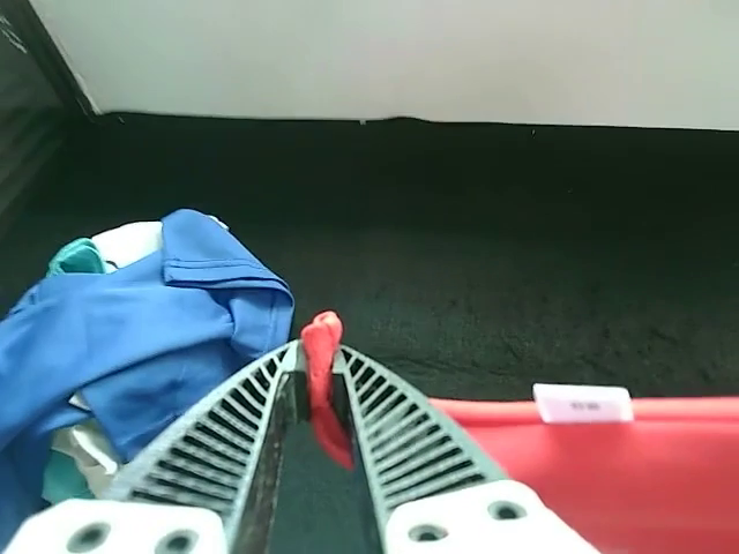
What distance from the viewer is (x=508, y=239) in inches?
19.97

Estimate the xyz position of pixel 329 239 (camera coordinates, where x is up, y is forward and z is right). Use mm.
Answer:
(32, 537, -28)

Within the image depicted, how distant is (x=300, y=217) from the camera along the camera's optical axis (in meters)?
0.563

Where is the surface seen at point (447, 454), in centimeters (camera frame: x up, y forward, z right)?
(-3.2, 9.2, 1.6)

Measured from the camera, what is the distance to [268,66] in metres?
0.618

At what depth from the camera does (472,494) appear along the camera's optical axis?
0.079 metres

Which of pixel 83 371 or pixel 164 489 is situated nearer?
pixel 164 489

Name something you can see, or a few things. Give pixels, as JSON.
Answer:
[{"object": "crumpled blue shirt", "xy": [139, 335]}]

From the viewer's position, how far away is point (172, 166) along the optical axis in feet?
2.143

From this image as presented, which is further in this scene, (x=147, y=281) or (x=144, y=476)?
(x=147, y=281)

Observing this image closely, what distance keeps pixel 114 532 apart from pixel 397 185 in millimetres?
531

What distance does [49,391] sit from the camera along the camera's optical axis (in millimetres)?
302

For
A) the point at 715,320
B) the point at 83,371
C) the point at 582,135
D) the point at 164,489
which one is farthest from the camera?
the point at 582,135

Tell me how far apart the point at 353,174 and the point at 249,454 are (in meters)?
0.526

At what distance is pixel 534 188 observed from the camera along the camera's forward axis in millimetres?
549

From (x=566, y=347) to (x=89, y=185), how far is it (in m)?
0.573

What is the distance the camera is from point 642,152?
0.563m

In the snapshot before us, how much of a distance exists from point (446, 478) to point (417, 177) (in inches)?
20.47
